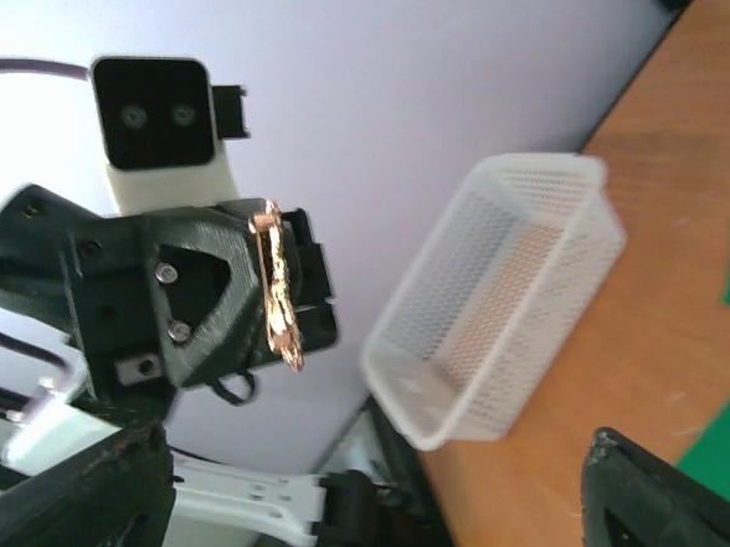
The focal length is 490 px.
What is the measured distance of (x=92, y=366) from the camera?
0.179m

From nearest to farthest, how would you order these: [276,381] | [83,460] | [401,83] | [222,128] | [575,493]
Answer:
[83,460], [222,128], [575,493], [401,83], [276,381]

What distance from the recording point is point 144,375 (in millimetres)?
186

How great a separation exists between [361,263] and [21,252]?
551mm

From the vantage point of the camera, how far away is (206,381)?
17.0 centimetres

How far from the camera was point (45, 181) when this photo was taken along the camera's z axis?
622mm

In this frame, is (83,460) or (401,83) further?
(401,83)

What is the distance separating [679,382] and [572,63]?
50.4cm

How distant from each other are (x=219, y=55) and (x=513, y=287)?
487 millimetres

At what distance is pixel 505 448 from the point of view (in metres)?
0.536

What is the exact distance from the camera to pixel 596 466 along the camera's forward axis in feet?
0.286

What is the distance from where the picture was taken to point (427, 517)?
57.3cm

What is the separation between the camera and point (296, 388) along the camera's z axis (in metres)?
0.829

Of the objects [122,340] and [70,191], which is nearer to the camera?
[122,340]

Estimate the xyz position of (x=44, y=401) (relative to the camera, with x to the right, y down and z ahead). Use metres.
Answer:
(-0.260, 0.103, 0.392)

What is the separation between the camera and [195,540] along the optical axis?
3.040ft

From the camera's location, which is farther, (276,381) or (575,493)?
(276,381)

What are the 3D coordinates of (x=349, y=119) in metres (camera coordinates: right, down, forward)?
(-0.021, -0.215, 0.680)

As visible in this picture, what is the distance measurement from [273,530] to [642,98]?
2.216 ft

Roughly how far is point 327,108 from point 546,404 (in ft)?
1.538

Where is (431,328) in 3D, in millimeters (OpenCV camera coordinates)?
(98, 80, 714)

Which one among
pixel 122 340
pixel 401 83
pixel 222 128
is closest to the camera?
pixel 122 340

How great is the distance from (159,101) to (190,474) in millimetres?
419
